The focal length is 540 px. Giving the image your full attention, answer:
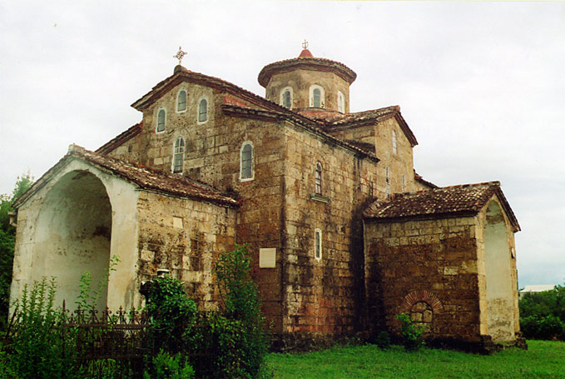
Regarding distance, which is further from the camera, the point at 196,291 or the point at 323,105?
the point at 323,105

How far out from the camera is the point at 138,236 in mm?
13440

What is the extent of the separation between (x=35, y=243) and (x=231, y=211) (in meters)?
5.70

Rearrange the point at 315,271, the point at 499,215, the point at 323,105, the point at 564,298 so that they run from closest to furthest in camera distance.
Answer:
the point at 315,271
the point at 499,215
the point at 323,105
the point at 564,298

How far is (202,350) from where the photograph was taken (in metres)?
10.2

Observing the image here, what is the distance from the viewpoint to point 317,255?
16984 millimetres

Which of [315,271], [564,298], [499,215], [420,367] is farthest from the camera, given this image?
[564,298]

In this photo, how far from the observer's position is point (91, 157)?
580 inches

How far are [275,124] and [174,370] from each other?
9159mm

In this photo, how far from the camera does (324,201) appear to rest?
17640mm

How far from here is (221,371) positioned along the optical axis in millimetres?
10329

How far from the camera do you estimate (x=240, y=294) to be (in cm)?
1116

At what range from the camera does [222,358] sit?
34.0 ft

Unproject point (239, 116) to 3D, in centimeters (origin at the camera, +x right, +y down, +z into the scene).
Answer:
(-139, -235, 1738)

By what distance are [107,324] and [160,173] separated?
25.9ft

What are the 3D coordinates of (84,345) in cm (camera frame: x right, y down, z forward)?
(-311, 244, 849)

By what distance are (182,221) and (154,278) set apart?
450cm

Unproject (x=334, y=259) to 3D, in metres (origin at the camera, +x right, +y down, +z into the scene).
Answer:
(1.72, 2.29, 17.76)

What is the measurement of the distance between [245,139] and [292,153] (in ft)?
5.43

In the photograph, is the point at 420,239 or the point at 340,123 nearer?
the point at 420,239

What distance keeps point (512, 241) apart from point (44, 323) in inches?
689

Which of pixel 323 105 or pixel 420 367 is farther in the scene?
pixel 323 105

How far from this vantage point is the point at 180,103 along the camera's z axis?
19128 mm
